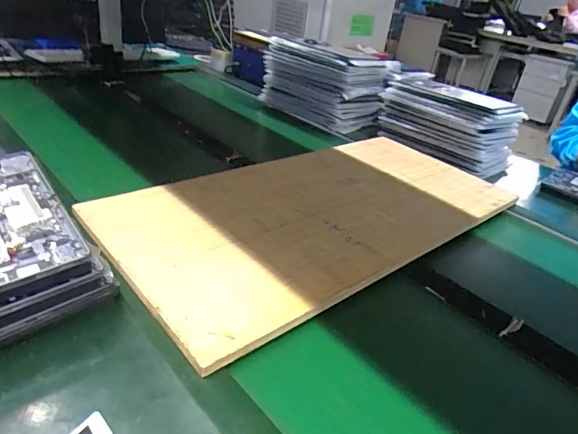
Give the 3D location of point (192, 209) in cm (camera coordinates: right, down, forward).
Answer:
(-14.4, -1.1, 64.1)

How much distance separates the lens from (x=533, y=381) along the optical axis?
485 millimetres

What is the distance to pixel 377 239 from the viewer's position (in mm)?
627

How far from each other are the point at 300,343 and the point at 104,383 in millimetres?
198

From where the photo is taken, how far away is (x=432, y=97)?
947mm

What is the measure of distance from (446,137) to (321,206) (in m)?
0.421

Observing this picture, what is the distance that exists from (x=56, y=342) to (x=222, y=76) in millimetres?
1171

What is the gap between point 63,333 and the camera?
439 millimetres

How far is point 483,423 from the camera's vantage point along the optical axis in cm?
47.8

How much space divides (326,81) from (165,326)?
2.569ft

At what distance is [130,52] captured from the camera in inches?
53.36

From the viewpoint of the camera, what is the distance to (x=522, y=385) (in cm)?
48.6

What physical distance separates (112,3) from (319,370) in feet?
3.810

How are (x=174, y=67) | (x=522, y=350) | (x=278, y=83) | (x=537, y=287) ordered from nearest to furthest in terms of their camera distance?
1. (x=522, y=350)
2. (x=537, y=287)
3. (x=278, y=83)
4. (x=174, y=67)

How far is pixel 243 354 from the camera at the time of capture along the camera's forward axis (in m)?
0.426

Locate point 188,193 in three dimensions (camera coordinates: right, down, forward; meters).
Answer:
(-0.159, -0.037, 0.675)

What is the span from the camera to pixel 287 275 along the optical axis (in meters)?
0.534

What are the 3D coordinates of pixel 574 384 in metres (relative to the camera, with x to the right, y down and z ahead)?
(0.314, 0.184, 0.471)

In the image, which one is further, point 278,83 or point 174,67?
point 174,67

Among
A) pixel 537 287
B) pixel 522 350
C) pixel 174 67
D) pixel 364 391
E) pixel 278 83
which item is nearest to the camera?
pixel 364 391

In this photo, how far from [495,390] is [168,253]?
16.55 inches

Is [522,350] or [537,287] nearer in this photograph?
[522,350]

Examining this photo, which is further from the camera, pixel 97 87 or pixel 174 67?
pixel 174 67
